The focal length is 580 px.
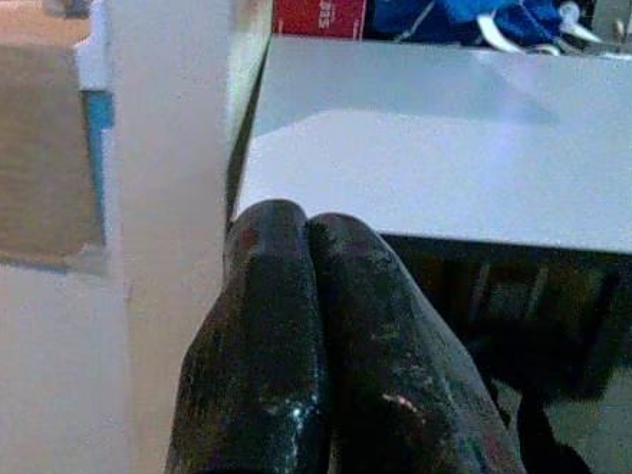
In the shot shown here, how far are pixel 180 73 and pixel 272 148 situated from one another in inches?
3.79

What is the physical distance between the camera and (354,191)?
415mm

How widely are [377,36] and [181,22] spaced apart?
704 millimetres

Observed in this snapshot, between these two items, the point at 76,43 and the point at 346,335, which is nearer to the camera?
the point at 346,335

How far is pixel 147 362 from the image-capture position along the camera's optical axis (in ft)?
1.873

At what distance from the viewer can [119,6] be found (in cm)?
40.5

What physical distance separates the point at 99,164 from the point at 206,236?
0.356 feet

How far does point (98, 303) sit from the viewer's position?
1.800 ft

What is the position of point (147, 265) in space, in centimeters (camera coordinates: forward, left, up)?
(51.4, 15.1, -2.5)

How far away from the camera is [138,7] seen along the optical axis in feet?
1.329

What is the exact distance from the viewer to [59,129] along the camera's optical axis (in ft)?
1.477

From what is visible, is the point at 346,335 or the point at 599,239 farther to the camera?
the point at 599,239

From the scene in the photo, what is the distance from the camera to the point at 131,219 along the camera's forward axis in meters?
0.492

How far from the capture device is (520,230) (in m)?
0.383

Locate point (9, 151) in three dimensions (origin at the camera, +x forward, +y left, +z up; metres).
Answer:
(0.461, 0.256, 0.071)

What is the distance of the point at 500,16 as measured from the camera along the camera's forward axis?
106.1cm

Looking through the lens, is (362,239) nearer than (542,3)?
Yes

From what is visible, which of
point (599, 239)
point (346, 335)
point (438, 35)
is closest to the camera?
point (346, 335)

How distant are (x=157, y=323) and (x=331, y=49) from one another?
51.9 cm

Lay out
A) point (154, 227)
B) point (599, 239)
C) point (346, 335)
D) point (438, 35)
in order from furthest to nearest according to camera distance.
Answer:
1. point (438, 35)
2. point (154, 227)
3. point (599, 239)
4. point (346, 335)

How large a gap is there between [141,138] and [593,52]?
956 millimetres

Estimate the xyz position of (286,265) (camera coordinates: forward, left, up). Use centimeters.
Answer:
(7.1, 0.4, -0.3)

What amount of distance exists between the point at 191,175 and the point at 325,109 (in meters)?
0.180
